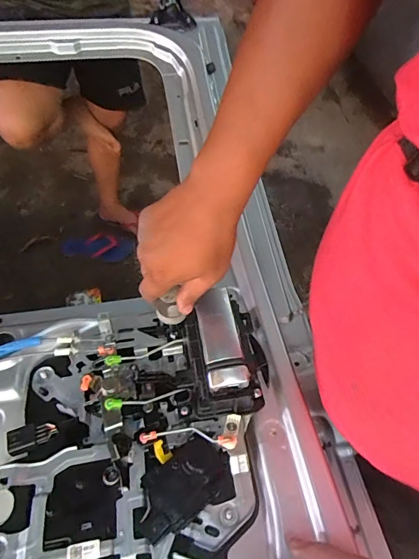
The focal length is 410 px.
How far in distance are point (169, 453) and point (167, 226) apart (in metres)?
0.253

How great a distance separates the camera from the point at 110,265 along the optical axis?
1653 mm

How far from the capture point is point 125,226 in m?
1.736

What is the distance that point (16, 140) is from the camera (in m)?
1.023

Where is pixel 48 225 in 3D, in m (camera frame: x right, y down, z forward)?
(-0.666, -0.224, 1.711)

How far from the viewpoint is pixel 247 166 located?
37.5 centimetres

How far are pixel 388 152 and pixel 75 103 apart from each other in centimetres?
123.3

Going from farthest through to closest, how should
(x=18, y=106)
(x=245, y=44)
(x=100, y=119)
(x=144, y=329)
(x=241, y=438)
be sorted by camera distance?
(x=100, y=119) > (x=18, y=106) > (x=144, y=329) > (x=241, y=438) > (x=245, y=44)

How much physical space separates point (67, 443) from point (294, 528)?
25.9 cm

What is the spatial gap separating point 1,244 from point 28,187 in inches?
13.40

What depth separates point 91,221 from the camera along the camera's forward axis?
5.768 ft

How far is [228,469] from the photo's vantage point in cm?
44.8

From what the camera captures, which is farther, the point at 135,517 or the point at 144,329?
the point at 144,329

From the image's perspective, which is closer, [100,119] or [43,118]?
[43,118]

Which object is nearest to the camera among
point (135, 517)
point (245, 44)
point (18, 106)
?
point (245, 44)

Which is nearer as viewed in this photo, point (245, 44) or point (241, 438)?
point (245, 44)

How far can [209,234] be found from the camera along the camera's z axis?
387 millimetres

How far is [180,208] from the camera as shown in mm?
396

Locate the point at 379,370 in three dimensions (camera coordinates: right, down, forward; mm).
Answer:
(120, 64, 289)

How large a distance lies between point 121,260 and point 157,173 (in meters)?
0.482

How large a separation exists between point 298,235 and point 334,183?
0.279 metres

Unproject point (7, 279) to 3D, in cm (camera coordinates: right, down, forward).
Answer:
(-75.9, -0.1, 155.7)

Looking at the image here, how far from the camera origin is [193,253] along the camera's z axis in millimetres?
393
